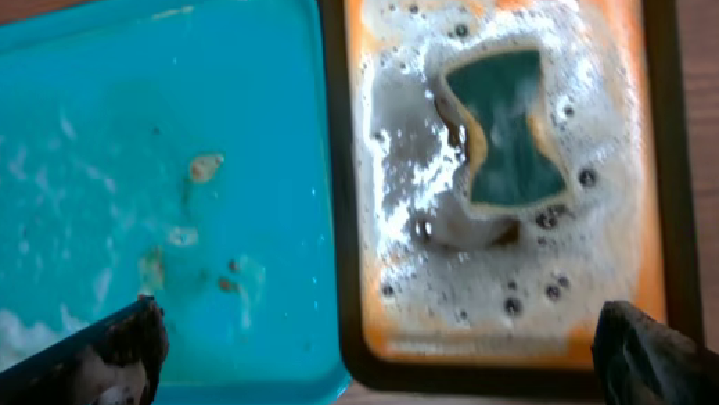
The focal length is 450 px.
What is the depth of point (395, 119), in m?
0.284
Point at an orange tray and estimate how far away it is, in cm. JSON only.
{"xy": [637, 261], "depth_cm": 24.8}
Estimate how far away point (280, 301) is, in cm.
30.7
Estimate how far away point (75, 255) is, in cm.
35.0
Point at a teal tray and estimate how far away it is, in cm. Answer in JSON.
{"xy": [78, 95], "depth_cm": 35.3}
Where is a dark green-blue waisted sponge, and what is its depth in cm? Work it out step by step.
Pixel: (506, 136)
Edge pixels: (491, 56), (519, 206)
Apparent span = sqrt((519 - 491)^2 + (206 - 56)^2) = 153 px
Physical span ≈ 8.4 cm
Depth = focal length * physical span / apparent span = 450 * 8.4 / 153 = 24.7 cm
